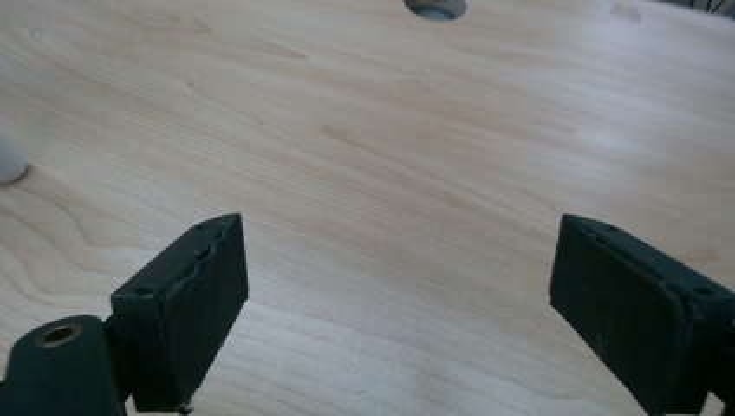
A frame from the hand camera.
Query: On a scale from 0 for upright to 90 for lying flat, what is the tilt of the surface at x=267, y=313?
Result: 90 deg
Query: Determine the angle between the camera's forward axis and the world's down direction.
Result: 32 deg
